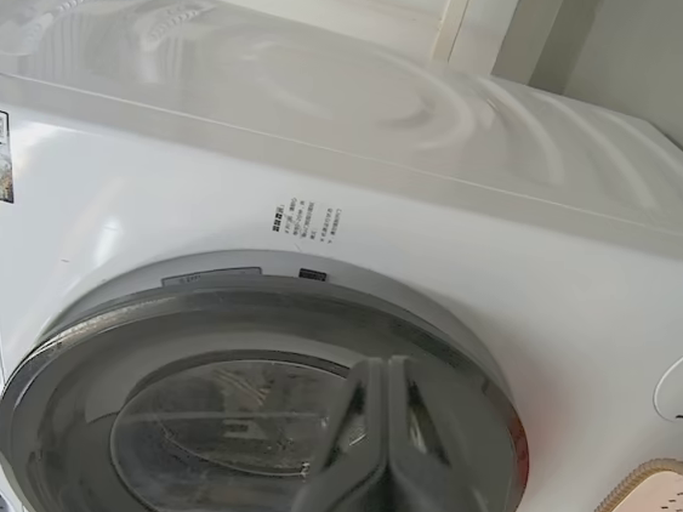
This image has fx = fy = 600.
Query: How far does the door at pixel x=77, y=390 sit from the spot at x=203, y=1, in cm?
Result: Approximately 46.3 cm.
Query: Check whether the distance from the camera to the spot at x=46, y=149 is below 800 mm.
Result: Yes.
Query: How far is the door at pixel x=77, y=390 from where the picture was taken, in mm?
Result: 469 mm from the camera.
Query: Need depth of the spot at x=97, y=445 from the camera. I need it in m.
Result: 0.536 m or so.
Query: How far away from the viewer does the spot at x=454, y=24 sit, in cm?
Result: Around 110.3 cm.
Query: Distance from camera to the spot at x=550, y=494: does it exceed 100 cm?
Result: No.
